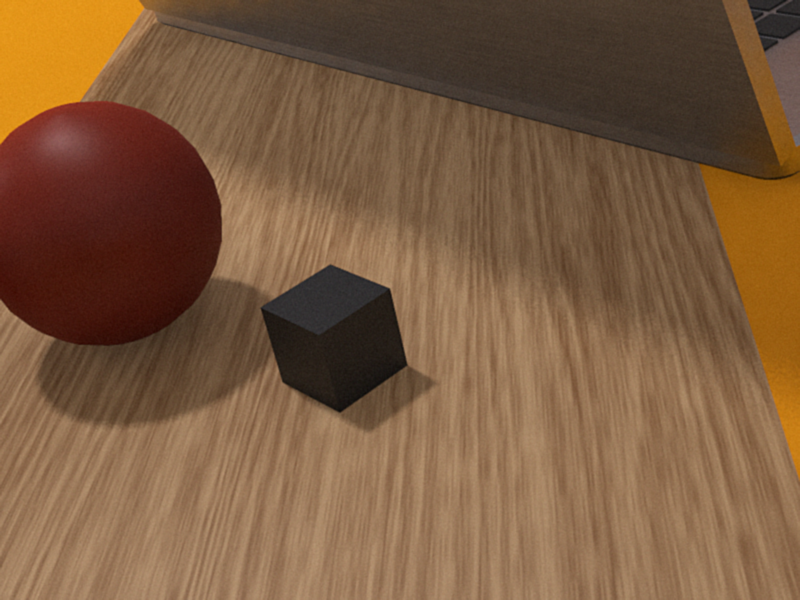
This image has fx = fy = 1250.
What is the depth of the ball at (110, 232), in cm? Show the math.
True span ≈ 6.4 cm
Edge pixels: (110, 345), (111, 102)
Span in pixels = sqrt((111 - 110)^2 + (345 - 102)^2) = 243 px
Depth = focal length * true span / span in pixels = 1250 * 6.4 / 243 = 32.9 cm
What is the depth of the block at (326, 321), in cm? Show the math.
True span ≈ 3.2 cm
Edge pixels: (302, 281), (370, 390)
Span in pixels = sqrt((370 - 302)^2 + (390 - 281)^2) = 128 px
Depth = focal length * true span / span in pixels = 1250 * 3.2 / 128 = 31.2 cm
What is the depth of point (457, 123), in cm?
43.5
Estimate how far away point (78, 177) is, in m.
0.310
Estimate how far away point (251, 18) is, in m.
0.521
